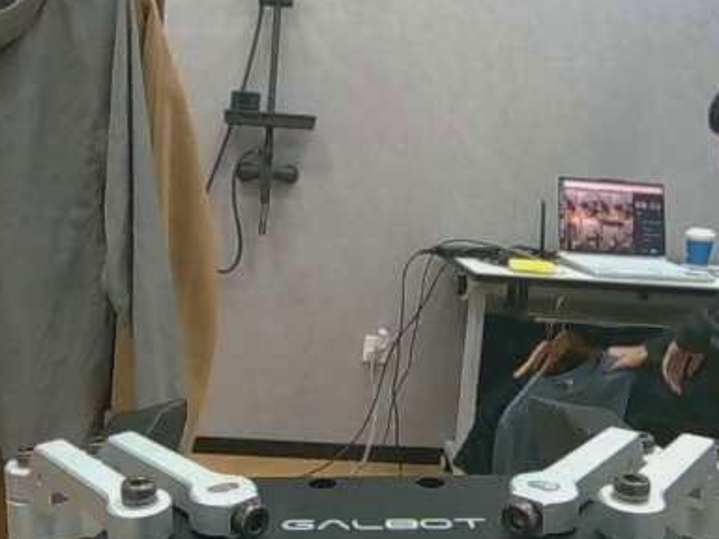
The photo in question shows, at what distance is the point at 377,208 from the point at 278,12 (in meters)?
0.684

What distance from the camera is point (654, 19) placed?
2375 mm

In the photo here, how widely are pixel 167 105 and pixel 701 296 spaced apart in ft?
5.202

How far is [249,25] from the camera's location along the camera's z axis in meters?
2.254

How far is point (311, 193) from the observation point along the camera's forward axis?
235.4 cm

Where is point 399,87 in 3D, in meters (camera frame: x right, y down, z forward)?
(0.126, -0.580, 2.330)

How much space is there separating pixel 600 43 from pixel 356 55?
78.2 cm

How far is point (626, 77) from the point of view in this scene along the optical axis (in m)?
2.395

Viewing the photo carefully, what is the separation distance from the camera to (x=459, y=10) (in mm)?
2311

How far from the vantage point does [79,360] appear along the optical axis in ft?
2.908

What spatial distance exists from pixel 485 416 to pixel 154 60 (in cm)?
130.4

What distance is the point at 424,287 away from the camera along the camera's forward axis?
2.423 metres

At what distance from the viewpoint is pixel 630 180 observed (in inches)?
90.10

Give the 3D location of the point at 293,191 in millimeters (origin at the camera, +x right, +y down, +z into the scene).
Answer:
(-213, -250, 2347)

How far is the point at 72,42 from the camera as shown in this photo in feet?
2.739

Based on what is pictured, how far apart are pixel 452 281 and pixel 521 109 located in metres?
0.597

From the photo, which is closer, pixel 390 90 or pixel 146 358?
pixel 146 358

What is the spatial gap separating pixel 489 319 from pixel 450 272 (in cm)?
27.0

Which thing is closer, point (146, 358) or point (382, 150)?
point (146, 358)

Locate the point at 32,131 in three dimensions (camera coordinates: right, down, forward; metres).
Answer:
(-0.386, -0.163, 0.847)
